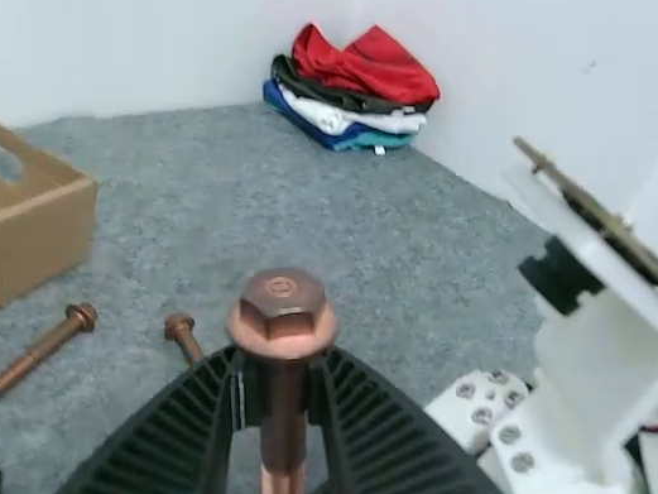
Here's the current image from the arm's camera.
Measured from the camera, the farther of the spot at (x=207, y=243) and the spot at (x=148, y=360) is the spot at (x=207, y=243).
Comparing how far the spot at (x=152, y=196) and the spot at (x=52, y=28) are from the camera, the nearer is the spot at (x=152, y=196).
The distance of the spot at (x=613, y=332) from the spot at (x=207, y=243) is about 286 mm.
The depth of the spot at (x=642, y=97) is 512 mm.
From where the picture was taken, the spot at (x=613, y=332) is about 119 mm away.
